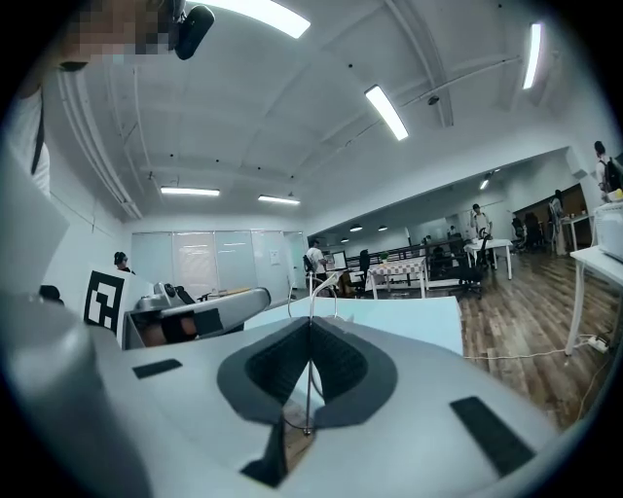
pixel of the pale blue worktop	(408, 327)
